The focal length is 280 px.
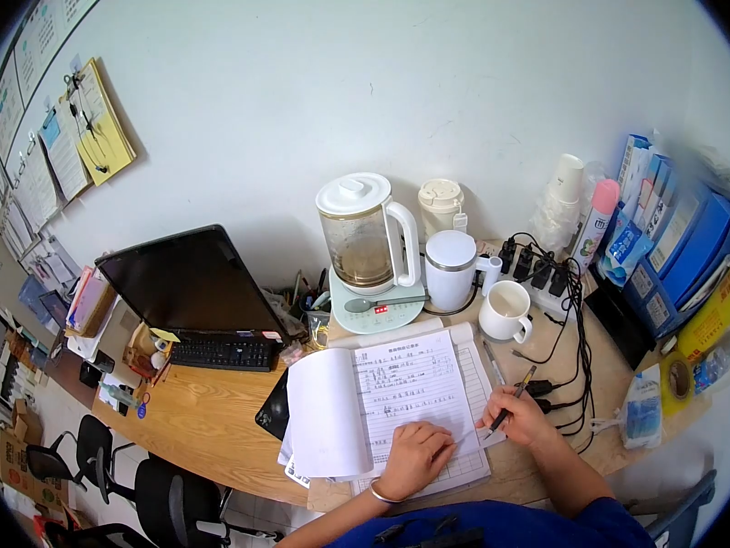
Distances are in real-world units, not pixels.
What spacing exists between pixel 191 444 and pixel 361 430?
22.90 inches

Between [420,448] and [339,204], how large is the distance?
0.377m

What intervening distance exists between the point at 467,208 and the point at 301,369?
0.458m

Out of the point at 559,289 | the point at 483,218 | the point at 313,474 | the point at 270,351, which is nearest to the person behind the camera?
the point at 313,474

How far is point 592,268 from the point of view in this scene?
50.0cm

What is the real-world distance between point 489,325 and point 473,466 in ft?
0.782

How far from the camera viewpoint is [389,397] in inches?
16.46

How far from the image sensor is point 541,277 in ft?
1.478

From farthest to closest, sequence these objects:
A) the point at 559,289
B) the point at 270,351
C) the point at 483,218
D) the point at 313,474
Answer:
the point at 270,351, the point at 483,218, the point at 559,289, the point at 313,474

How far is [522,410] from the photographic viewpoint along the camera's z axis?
0.300m

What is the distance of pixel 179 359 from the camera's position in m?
0.769

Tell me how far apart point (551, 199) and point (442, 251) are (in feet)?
0.795

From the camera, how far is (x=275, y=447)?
57.3 cm

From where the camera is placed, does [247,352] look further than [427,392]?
Yes

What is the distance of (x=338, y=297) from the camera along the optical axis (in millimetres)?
560

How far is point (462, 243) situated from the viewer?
0.450m

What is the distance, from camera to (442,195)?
1.571 ft

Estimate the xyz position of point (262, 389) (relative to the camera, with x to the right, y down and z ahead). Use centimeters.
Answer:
(-27.7, 31.3, 68.2)

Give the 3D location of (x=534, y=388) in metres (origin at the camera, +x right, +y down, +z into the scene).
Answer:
(0.279, 0.189, 0.373)

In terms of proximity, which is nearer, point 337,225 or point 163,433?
point 337,225

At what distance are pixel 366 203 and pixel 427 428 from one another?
347mm

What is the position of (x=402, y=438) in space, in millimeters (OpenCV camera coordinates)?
(54, 239, 353)

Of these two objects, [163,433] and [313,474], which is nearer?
[313,474]
